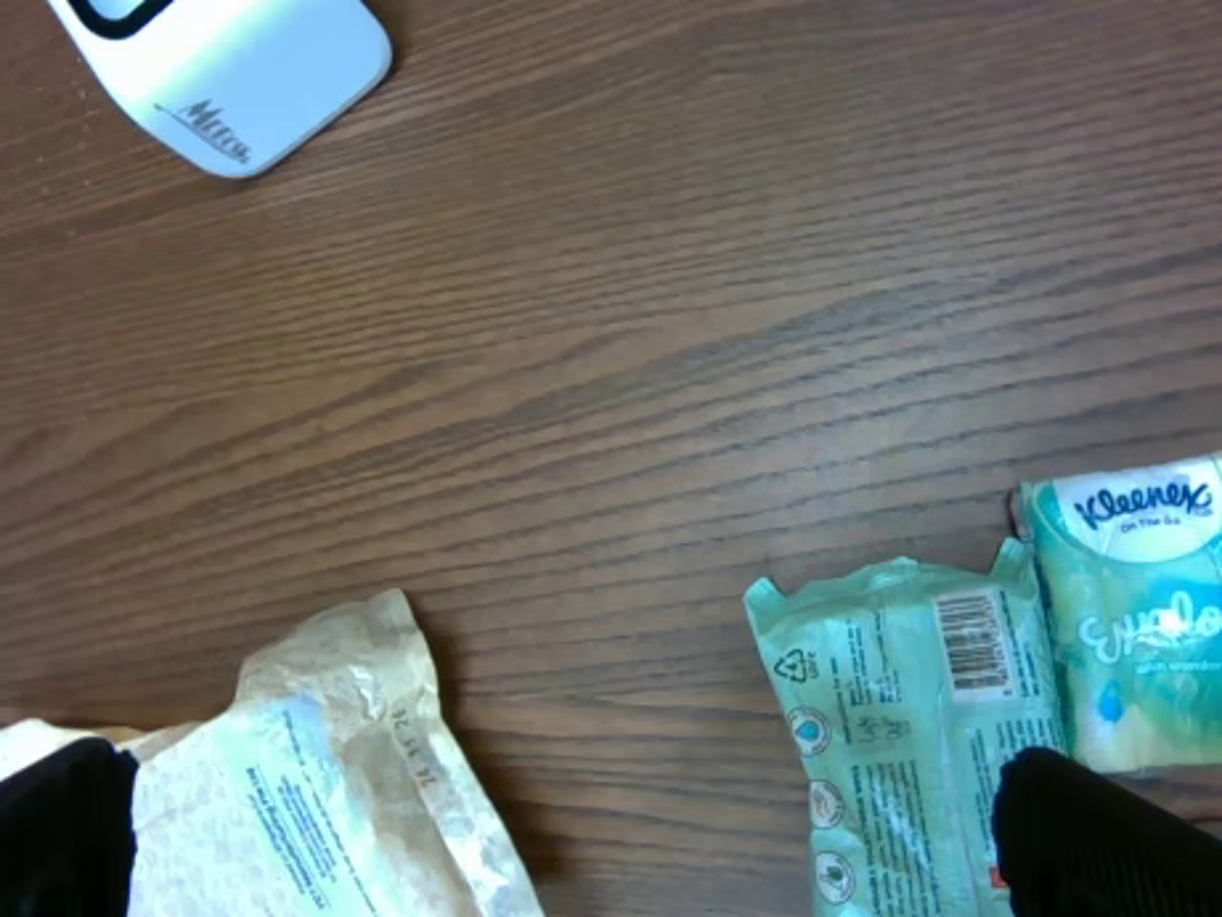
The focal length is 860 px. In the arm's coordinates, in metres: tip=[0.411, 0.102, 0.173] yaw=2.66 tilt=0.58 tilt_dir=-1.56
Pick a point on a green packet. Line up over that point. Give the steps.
Green packet: at (902, 647)
Where the gripper would land: (753, 637)
Offset right in the picture ≈ 0.040 m
Offset up in the picture ≈ -0.002 m
Picture right, in the arm's axes = (cos(yaw), sin(yaw)) = (cos(2.66), sin(2.66)) = (-0.886, 0.463)
Picture up, in the arm's axes = (-sin(yaw), cos(yaw)) = (-0.463, -0.886)
Move = offset right × picture right + offset up × picture up = 0.040 × (-0.886, 0.463) + (-0.002) × (-0.463, -0.886) = (-0.035, 0.020) m
New position = tip + move = (0.411, 0.102) + (-0.035, 0.020) = (0.376, 0.122) m
Length of the move = √((-0.035)² + 0.020²) = 0.040 m
Lined up already (within 0.02 m)? 0.040 ≥ 0.02, so no
